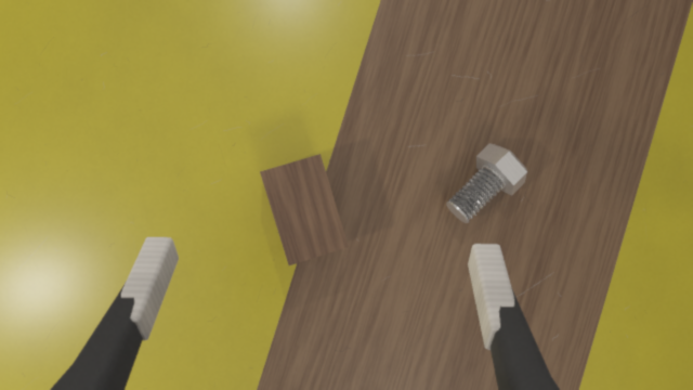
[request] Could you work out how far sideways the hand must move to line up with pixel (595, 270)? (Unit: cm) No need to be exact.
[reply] Right 18cm
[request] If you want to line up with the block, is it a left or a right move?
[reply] Left
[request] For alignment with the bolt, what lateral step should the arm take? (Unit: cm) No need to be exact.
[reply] Right 10cm
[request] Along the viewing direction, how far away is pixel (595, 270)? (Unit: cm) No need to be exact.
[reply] ~35cm
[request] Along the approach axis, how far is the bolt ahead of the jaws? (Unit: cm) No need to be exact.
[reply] ~15cm
